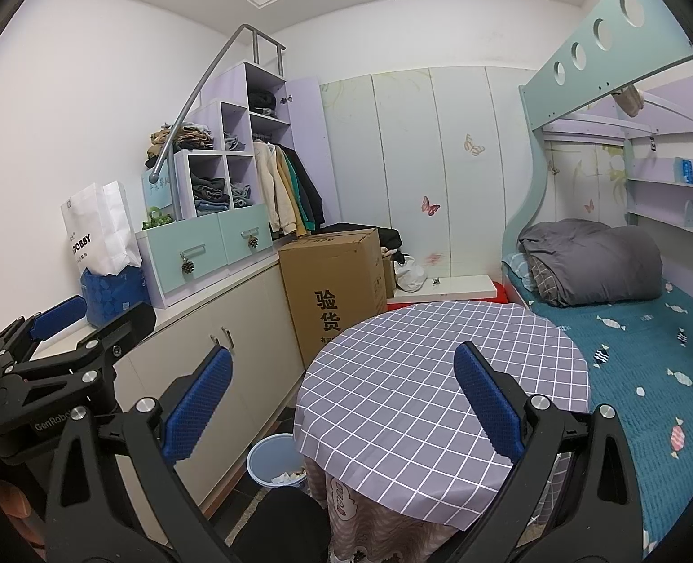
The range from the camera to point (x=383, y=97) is 1.557 m.
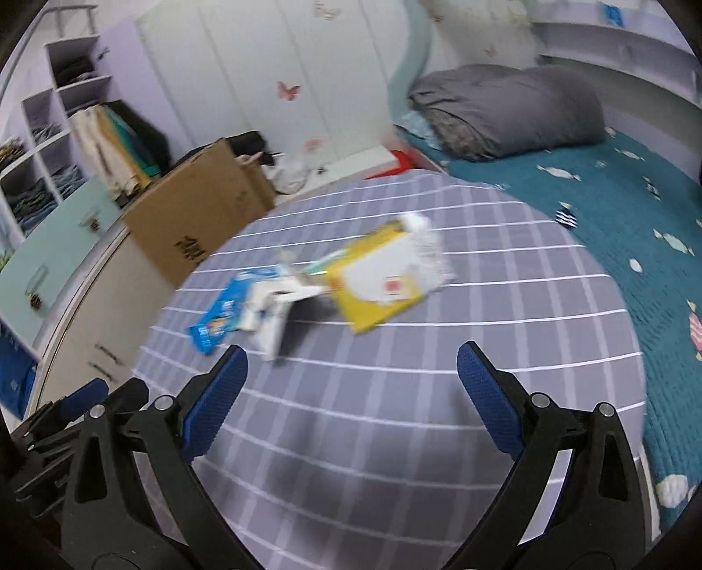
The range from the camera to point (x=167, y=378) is 0.240 m.
